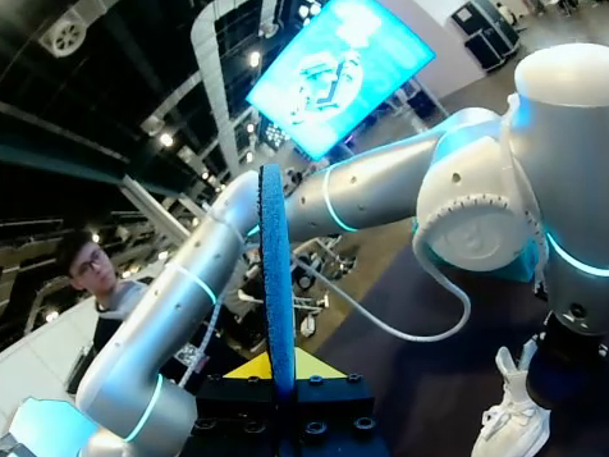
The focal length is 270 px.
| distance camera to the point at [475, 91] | 149 in |
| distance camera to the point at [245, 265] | 129 in |
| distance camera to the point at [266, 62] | 221 in |
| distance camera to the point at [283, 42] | 207 in |
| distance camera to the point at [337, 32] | 49 in |
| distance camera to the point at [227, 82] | 221 in |
